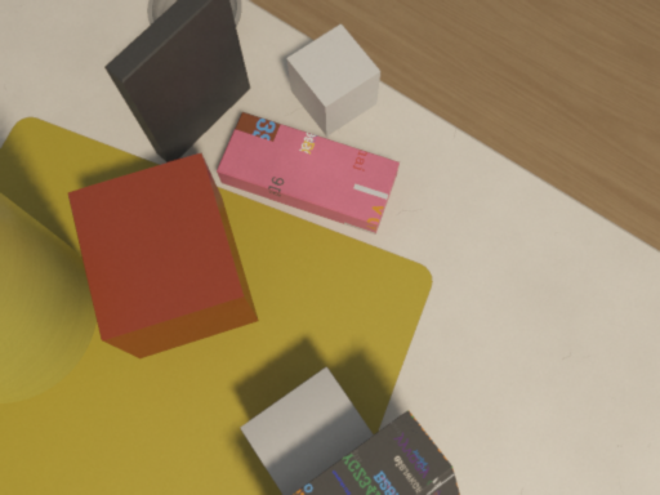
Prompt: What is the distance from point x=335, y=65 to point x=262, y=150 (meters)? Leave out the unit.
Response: 0.061

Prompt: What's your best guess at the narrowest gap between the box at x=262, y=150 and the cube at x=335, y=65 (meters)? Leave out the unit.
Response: 0.009

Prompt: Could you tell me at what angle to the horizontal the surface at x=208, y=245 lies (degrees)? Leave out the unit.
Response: 0

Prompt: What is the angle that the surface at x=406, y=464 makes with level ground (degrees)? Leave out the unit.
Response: 22

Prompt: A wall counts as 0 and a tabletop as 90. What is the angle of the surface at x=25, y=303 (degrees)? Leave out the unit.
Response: 0

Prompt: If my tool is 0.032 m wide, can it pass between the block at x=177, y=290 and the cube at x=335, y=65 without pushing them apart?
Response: Yes.

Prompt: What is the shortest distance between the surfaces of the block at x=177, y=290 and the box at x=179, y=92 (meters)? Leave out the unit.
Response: 0.028

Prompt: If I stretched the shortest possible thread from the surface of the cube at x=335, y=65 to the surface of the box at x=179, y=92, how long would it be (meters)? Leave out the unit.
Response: 0.024

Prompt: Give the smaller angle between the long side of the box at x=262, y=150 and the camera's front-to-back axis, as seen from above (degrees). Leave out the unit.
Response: 68

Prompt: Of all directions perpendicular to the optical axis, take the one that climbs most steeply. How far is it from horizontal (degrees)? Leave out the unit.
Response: 16

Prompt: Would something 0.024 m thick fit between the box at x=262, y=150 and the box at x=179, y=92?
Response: No.

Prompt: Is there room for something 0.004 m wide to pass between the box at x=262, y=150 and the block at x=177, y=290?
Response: Yes.

